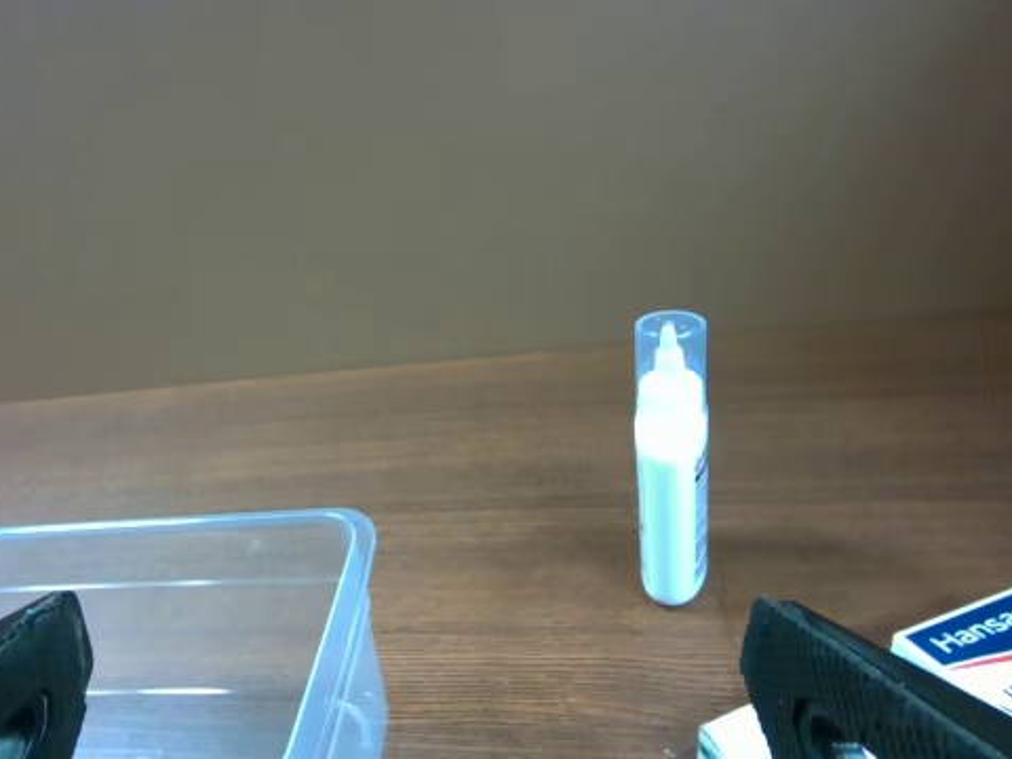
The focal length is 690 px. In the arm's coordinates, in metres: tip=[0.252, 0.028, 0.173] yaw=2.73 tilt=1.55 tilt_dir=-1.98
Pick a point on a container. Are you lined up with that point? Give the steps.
Container: pixel (222, 597)
Spot straight below the gripper: below the picture
Error right in the picture: about -0.116 m
Error up in the picture: about 0.161 m
Picture right, in the arm's axes = (cos(yaw), sin(yaw)) = (cos(2.73), sin(2.73)) = (-0.916, 0.400)
Picture up, in the arm's axes = (-sin(yaw), cos(yaw)) = (-0.400, -0.916)
Move = error right * picture right + error up * picture up = -0.116 * (-0.916, 0.400) + 0.161 * (-0.400, -0.916) = (0.042, -0.194) m
New position = tip + move = (0.252, 0.028) + (0.042, -0.194) = (0.294, -0.166) m
Length of the move = sqrt(0.042^2 + (-0.194)^2) = 0.198 m
Lined up (within 0.02 m)? 0.198 >= 0.02, so no
